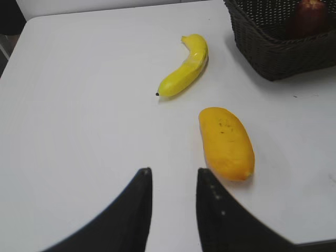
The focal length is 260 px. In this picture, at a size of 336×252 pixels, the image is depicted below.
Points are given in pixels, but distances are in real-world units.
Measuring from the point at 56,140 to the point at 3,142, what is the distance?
8.0 centimetres

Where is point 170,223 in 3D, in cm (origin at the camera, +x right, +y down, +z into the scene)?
(0.3, 12.8, 31.2)

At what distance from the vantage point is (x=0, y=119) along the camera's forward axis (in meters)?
0.418

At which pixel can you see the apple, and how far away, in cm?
(310, 16), 45.9 cm

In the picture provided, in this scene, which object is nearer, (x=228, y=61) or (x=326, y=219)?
(x=326, y=219)

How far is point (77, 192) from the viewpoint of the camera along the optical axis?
33.8 centimetres

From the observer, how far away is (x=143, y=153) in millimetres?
371

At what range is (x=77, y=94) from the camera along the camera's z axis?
0.450m

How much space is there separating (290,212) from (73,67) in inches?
17.02

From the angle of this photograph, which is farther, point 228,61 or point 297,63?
point 228,61

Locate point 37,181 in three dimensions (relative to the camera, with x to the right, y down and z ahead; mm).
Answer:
(-175, 86, 349)

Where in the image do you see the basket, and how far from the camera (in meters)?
[272, 57], 0.399 meters

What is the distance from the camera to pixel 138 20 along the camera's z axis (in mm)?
594

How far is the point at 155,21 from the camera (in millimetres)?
589

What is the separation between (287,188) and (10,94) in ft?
1.517

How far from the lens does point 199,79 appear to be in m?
0.463

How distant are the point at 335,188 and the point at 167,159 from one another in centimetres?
22.0

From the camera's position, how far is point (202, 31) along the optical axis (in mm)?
562

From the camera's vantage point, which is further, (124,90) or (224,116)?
(124,90)
